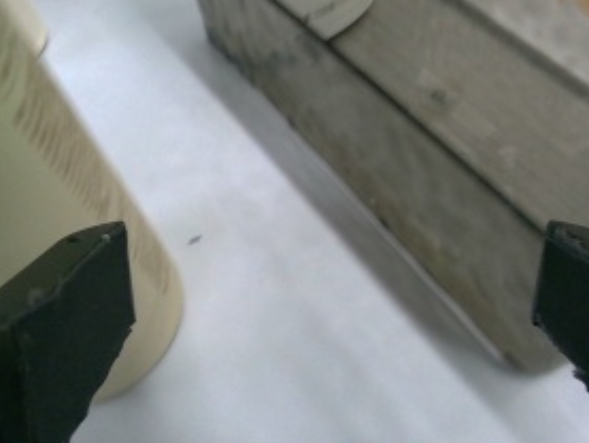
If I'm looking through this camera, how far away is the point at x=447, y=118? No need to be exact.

24cm

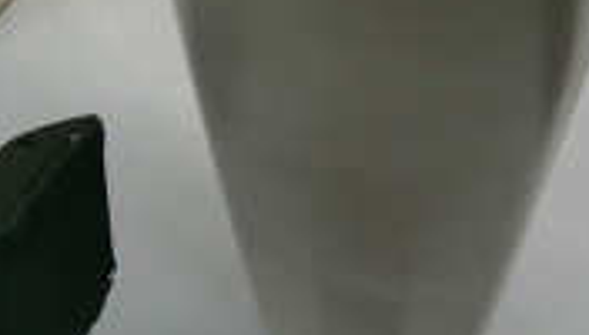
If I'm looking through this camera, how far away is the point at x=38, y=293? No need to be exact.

8cm

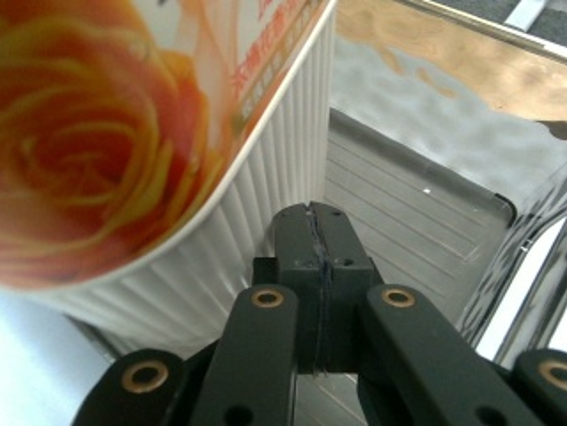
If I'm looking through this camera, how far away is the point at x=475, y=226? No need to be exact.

18cm

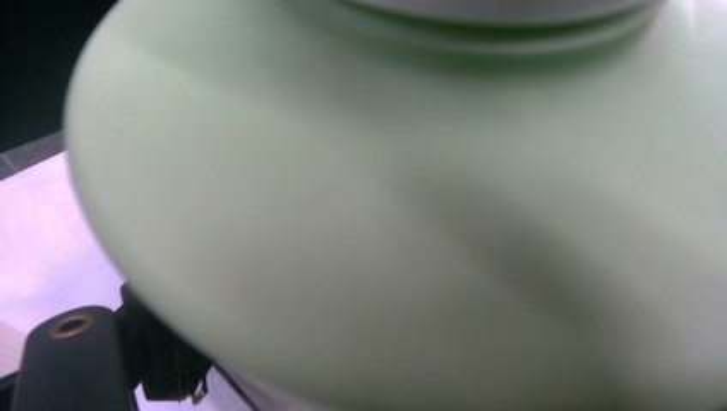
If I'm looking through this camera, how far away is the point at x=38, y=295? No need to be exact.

29cm

